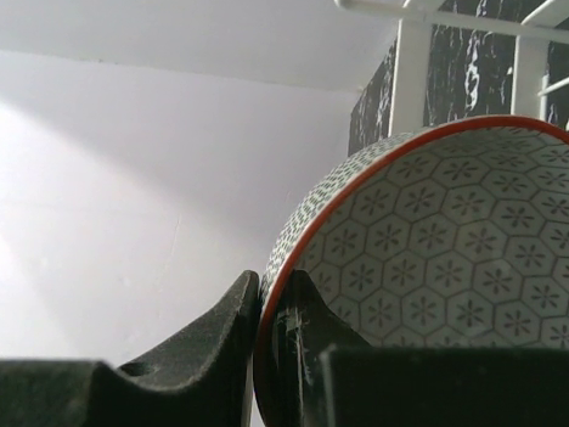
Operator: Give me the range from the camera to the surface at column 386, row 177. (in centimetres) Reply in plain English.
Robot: Along the camera's viewing axis, the surface at column 386, row 177 is 16.4 cm out.
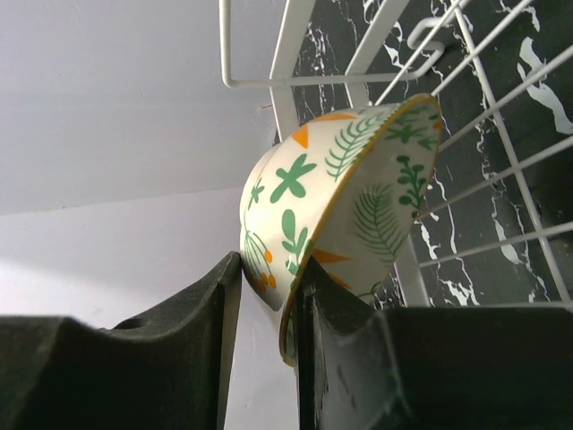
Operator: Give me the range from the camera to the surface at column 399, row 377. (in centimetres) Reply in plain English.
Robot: Along the camera's viewing axis, the surface at column 399, row 377 is 3.7 cm out.
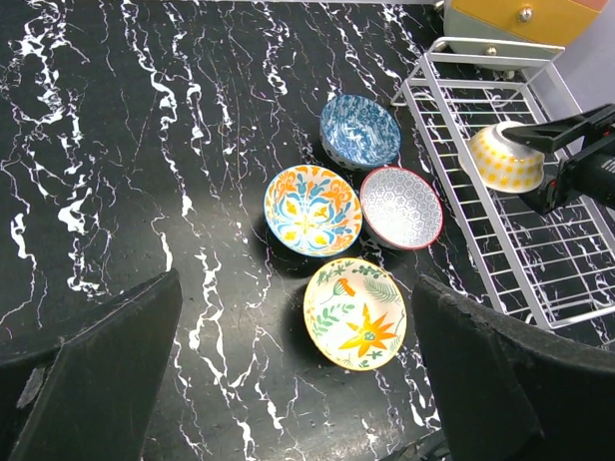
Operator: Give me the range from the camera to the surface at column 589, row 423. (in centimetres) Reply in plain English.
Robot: Along the camera's viewing axis, the surface at column 589, row 423 is 6.3 cm out.
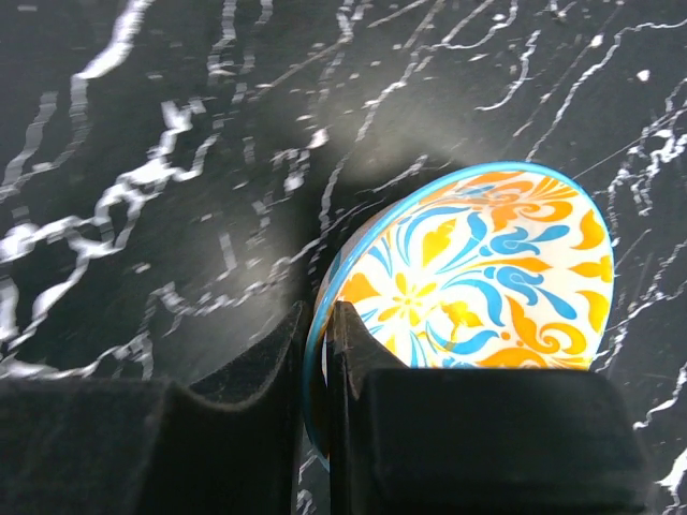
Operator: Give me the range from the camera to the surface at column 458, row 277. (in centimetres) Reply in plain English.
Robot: Along the camera's viewing axis, the surface at column 458, row 277 is 17.4 cm out.
